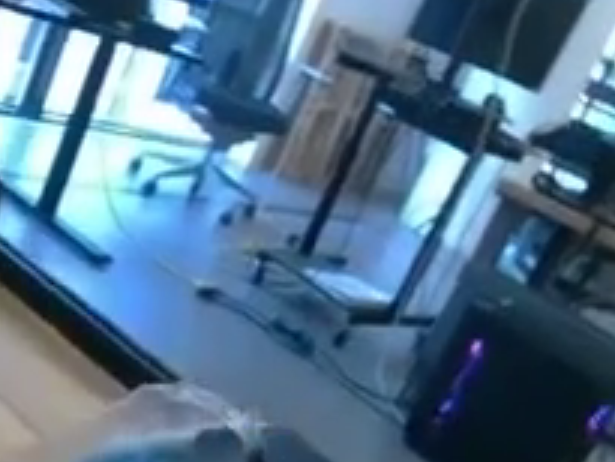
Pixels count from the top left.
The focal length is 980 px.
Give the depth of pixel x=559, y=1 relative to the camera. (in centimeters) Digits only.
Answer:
327.7
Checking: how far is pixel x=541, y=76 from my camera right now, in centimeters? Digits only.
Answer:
332.8
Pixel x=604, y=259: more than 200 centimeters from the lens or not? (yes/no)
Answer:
yes
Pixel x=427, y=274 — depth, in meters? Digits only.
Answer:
3.651
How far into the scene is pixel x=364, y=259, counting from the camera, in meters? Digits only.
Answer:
4.008
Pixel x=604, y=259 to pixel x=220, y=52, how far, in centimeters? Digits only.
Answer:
206.7
